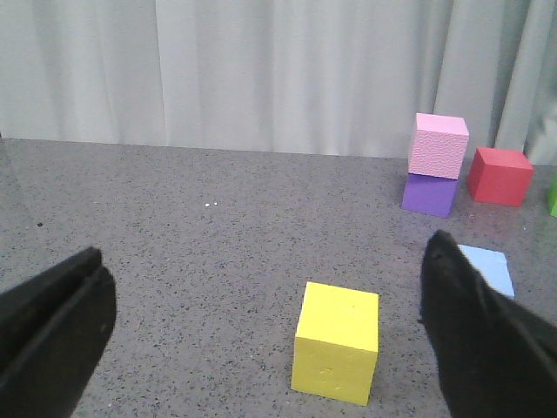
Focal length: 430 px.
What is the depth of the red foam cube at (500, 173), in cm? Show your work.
Physical size ≈ 7.7 cm
Edge pixels: (497, 203), (504, 149)
Size in pixels = √((504 - 497)² + (203 - 149)²) = 54 px
Distance = focal length × physical size / size in pixels = 430 × 7.7 / 54 = 61.3 cm
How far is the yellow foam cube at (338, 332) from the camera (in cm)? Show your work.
Physical size ≈ 8.4 cm
Edge pixels: (325, 396), (348, 289)
Size in pixels = √((348 - 325)² + (396 - 289)²) = 109 px
Distance = focal length × physical size / size in pixels = 430 × 8.4 / 109 = 33.1 cm
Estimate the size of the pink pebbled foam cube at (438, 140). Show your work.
Physical size ≈ 8.1 cm
Edge pixels: (434, 176), (442, 116)
Size in pixels = √((442 - 434)² + (176 - 116)²) = 61 px
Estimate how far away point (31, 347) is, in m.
0.067
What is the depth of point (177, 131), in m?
0.731
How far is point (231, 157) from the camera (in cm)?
71.2
